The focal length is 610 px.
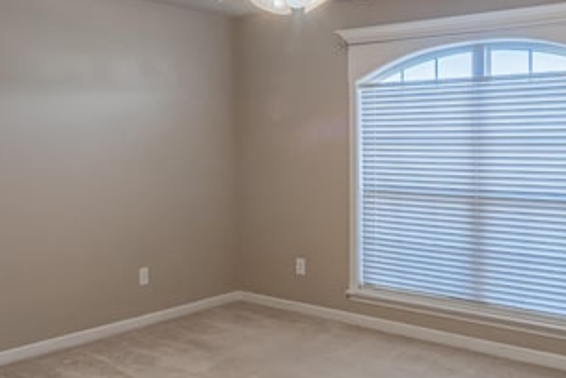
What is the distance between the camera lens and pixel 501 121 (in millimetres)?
3923

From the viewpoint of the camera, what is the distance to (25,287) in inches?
156

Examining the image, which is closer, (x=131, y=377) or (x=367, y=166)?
(x=131, y=377)

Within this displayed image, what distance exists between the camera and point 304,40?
4823mm

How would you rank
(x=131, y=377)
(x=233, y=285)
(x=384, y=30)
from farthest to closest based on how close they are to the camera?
(x=233, y=285), (x=384, y=30), (x=131, y=377)

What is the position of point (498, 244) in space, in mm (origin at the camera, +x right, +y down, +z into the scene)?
(1420, 365, 4005)

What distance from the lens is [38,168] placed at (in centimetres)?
401

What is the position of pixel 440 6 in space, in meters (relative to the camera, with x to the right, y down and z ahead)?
(1.07, -1.25, 4.08)

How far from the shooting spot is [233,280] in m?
5.38

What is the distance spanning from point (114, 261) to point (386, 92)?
235 centimetres

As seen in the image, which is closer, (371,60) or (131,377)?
(131,377)

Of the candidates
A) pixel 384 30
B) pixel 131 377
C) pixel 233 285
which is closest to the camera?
pixel 131 377

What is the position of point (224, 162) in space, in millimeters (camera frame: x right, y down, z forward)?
(-511, -232, 5268)

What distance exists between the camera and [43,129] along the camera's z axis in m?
4.03

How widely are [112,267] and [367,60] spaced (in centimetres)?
241

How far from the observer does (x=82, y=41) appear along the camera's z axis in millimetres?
4208

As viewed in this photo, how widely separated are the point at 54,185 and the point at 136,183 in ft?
2.15

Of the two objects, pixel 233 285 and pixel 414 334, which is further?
pixel 233 285

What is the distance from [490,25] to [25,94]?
3050mm

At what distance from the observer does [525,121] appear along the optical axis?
3.82 meters

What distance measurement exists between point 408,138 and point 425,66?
0.53 m

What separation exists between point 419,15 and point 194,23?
1.84 meters

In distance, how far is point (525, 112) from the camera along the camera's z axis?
3.82m
